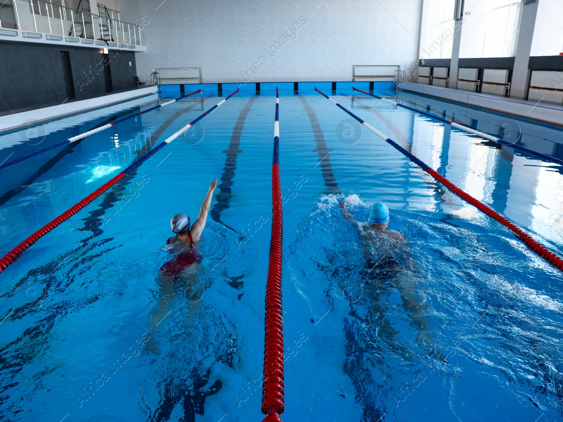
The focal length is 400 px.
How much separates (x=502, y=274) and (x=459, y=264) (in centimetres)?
28

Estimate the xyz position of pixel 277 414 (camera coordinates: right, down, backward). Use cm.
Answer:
(-1, 60, -117)

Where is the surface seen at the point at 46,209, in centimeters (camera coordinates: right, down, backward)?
(-255, -2, -422)

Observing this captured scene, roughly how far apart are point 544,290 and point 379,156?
3799mm

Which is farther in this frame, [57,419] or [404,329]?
[404,329]

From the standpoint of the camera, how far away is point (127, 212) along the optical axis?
4.20 metres

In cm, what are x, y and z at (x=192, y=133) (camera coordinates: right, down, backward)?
(-187, -161, -824)

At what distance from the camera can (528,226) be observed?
3680 millimetres

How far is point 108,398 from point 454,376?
175cm

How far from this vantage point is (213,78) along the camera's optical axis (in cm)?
1935

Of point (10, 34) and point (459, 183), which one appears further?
point (10, 34)

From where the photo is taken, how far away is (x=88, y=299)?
273 centimetres

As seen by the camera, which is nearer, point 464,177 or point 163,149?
point 464,177

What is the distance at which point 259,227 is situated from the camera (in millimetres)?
3820

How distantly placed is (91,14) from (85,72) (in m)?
1.92

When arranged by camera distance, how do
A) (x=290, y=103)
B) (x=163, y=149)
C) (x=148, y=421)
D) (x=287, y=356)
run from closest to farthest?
(x=148, y=421)
(x=287, y=356)
(x=163, y=149)
(x=290, y=103)

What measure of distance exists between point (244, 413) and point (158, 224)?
2.48m

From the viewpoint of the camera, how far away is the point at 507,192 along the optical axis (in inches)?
181

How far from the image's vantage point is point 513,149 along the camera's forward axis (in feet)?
21.5

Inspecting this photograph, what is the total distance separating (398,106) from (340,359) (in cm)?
1125

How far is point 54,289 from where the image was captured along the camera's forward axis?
9.20ft

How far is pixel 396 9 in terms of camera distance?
18.3 m

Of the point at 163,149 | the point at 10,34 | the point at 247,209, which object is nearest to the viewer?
the point at 247,209
